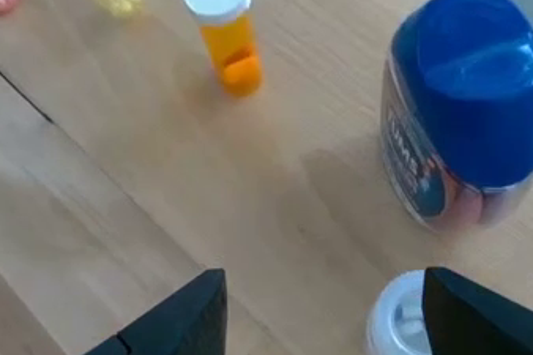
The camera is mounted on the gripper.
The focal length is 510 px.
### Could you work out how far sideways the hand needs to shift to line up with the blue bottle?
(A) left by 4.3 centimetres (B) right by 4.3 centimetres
B

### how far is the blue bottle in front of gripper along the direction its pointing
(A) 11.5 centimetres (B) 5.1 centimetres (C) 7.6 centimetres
B

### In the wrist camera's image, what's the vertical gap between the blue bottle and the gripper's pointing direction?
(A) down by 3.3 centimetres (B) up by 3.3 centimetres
B

